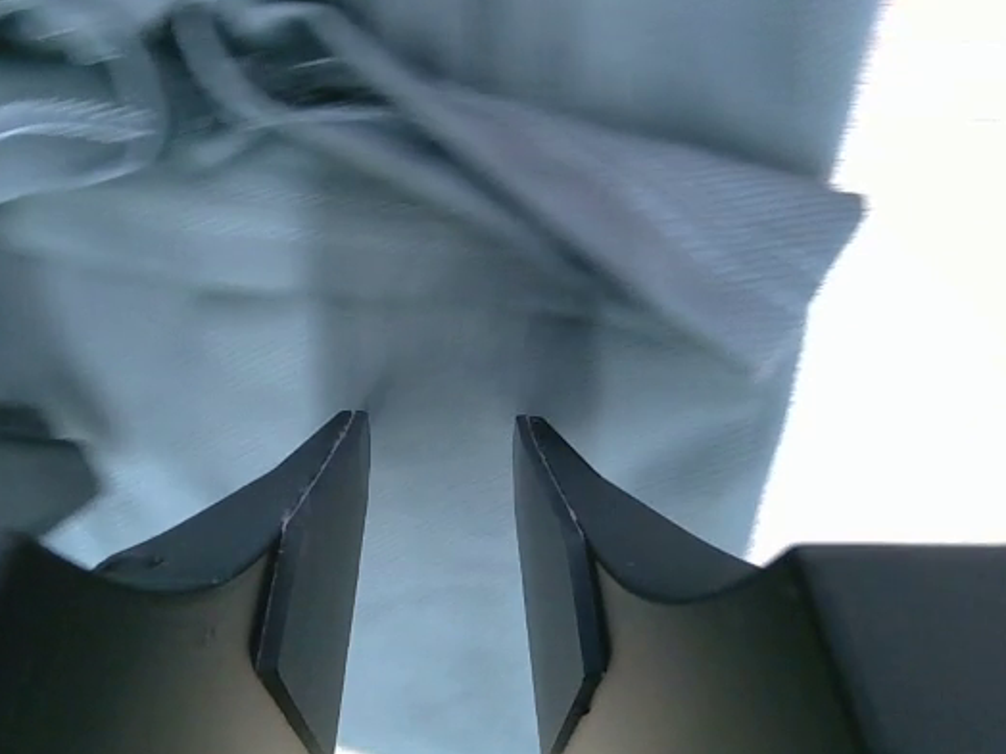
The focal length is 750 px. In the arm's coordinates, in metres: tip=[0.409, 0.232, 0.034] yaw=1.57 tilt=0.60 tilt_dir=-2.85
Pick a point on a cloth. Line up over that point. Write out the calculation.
Cloth: pixel (160, 202)
Spot straight below the gripper: (441, 426)
Offset right in the image ~ -0.053 m
Offset up in the image ~ 0.045 m
Image right, in the arm's axes = (cos(yaw), sin(yaw)) = (cos(1.57), sin(1.57)) = (0.001, 1.000)
Image up, in the arm's axes = (-sin(yaw), cos(yaw)) = (-1.000, 0.001)
Move = offset right * image right + offset up * image up = -0.053 * (0.001, 1.000) + 0.045 * (-1.000, 0.001) = (-0.045, -0.053) m
Goal = tip + move = (0.409, 0.232) + (-0.045, -0.053) = (0.364, 0.179) m
Distance to move = sqrt((-0.045)**2 + (-0.053)**2) = 0.070 m
Lined up before the move (within 0.02 m)? 0.070 >= 0.02, so no
